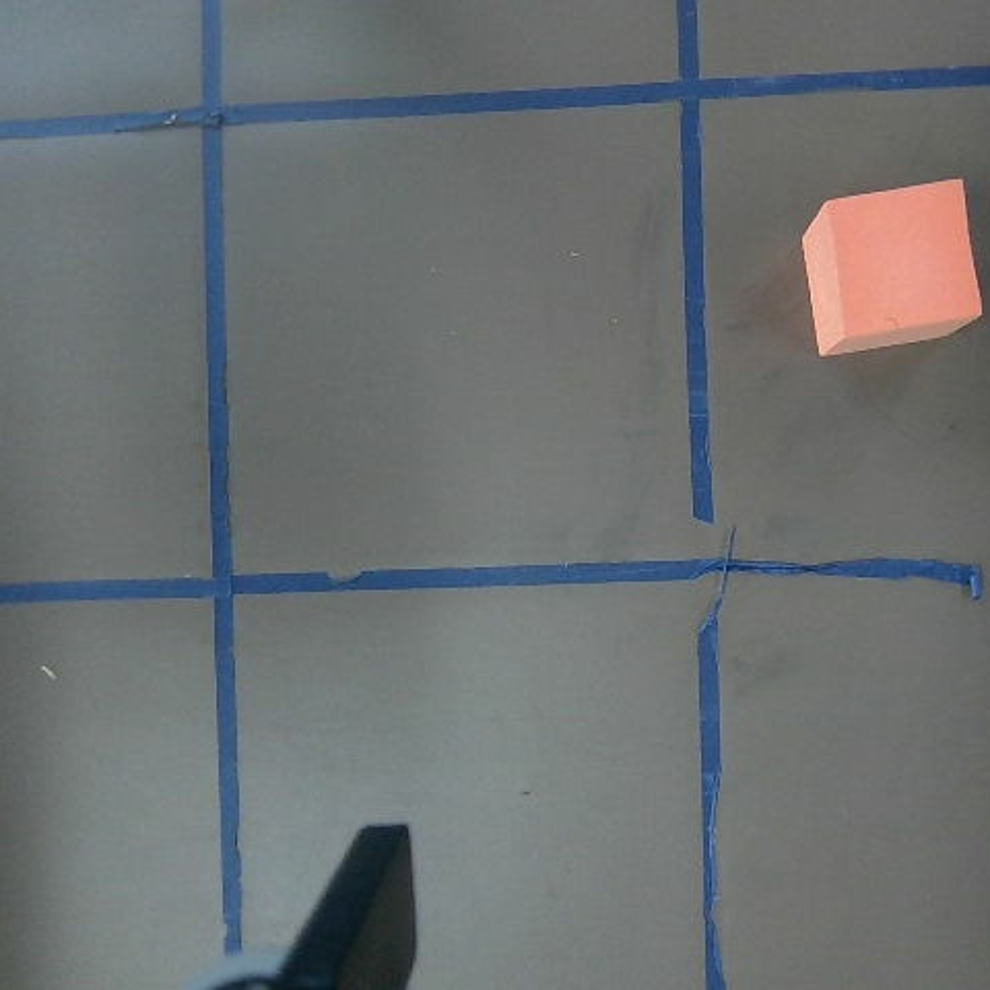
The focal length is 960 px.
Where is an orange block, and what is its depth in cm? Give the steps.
Position in the image: (892, 269)
Opposite edges: (878, 191), (903, 340)
Span in pixels = sqrt((903 - 878)^2 + (340 - 191)^2) = 151 px
Actual span ≈ 6.4 cm
Depth = focal length * actual span / span in pixels = 960 * 6.4 / 151 = 40.7 cm
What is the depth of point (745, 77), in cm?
46.8
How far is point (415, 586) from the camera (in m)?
0.474
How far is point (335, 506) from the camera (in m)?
0.476
